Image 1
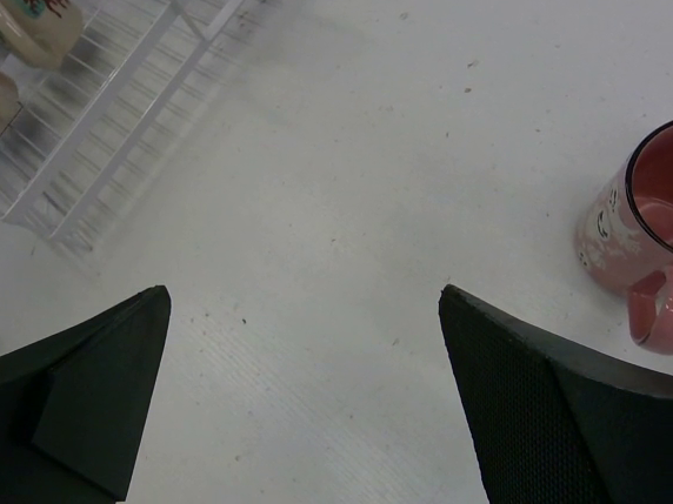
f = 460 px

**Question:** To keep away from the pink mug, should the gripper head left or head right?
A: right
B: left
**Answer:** B

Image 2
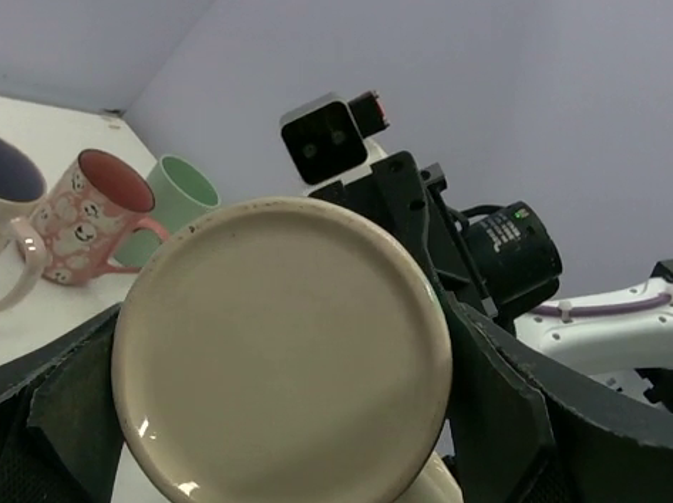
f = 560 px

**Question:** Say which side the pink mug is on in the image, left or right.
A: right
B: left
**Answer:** B

